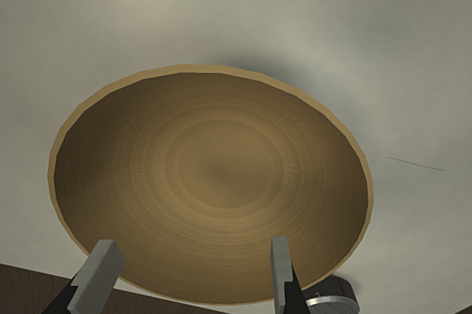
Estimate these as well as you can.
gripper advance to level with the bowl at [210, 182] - 9.1 cm.
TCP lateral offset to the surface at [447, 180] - 20.5 cm right.
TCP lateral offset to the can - 12.1 cm right.
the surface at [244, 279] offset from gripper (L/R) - 2.2 cm right.
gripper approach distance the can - 6.0 cm.
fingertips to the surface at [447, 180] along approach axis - 9.3 cm.
